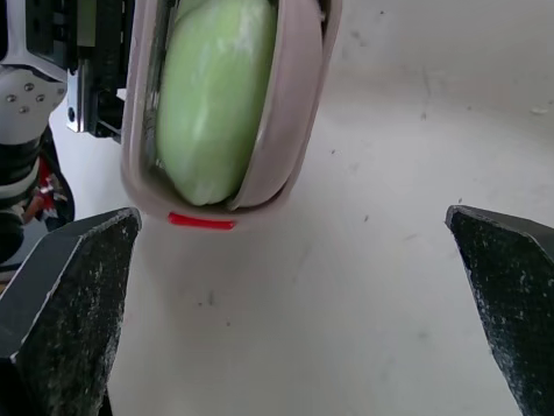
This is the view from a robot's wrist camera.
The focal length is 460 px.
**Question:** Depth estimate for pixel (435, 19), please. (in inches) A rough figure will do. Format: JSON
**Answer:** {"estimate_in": 7}

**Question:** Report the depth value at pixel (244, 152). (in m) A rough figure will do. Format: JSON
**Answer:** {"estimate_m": 0.10}

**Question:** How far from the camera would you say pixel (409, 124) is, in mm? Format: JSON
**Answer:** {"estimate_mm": 175}

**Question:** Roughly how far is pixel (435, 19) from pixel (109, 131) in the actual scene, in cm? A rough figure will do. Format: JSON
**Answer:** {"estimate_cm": 14}

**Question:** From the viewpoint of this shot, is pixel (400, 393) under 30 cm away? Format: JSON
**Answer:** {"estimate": true}

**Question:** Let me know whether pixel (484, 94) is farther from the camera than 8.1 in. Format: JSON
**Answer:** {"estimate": false}

